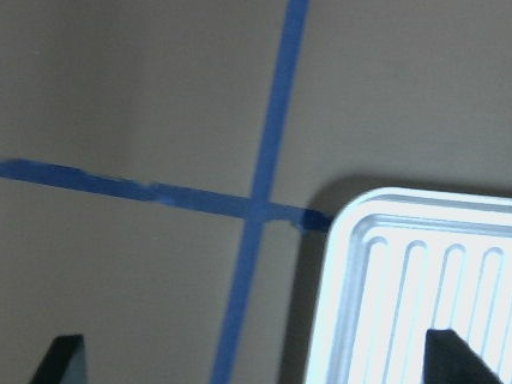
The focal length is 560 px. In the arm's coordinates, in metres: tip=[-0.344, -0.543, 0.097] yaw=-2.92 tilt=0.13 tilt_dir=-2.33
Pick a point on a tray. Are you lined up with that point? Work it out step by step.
Tray: at (399, 312)
Where the gripper would land: (211, 255)
Offset right in the image ≈ 0.093 m
Offset up in the image ≈ -0.032 m
Image right, in the arm's axes = (cos(yaw), sin(yaw)) = (cos(-2.92), sin(-2.92)) = (-0.976, -0.220)
Image up, in the arm's axes = (-sin(yaw), cos(yaw)) = (0.220, -0.976)
Move = offset right * image right + offset up * image up = 0.093 * (-0.976, -0.220) + (-0.032) * (0.220, -0.976) = (-0.098, 0.011) m
Target = tip + move = (-0.344, -0.543) + (-0.098, 0.011) = (-0.442, -0.532) m
Length of the move = sqrt((-0.098)^2 + 0.011^2) = 0.099 m
Lined up (within 0.02 m)? 0.099 >= 0.02, so no
